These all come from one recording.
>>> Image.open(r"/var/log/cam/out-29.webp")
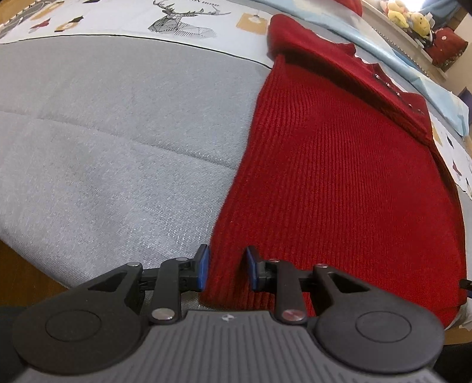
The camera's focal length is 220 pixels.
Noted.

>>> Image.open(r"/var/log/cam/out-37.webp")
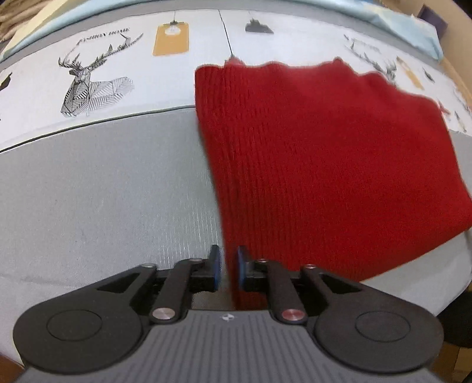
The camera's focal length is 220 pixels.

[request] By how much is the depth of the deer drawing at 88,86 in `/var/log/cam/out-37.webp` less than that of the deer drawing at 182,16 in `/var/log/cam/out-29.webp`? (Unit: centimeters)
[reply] 7.6 centimeters
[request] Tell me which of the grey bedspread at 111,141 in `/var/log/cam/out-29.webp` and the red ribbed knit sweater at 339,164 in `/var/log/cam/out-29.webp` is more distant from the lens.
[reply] The red ribbed knit sweater
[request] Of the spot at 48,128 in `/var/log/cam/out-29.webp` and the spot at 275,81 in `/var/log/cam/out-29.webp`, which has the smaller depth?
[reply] The spot at 48,128 in `/var/log/cam/out-29.webp`
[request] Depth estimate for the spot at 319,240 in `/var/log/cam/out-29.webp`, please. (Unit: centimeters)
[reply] About 17.5 centimeters
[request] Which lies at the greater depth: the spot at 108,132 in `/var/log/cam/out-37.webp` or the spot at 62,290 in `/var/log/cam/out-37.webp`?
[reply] The spot at 108,132 in `/var/log/cam/out-37.webp`
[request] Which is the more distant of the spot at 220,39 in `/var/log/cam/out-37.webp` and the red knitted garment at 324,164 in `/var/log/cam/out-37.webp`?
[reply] The spot at 220,39 in `/var/log/cam/out-37.webp`
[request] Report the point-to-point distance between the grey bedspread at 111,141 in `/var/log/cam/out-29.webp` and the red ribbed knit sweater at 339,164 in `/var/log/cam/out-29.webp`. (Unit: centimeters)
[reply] About 24.4 centimeters
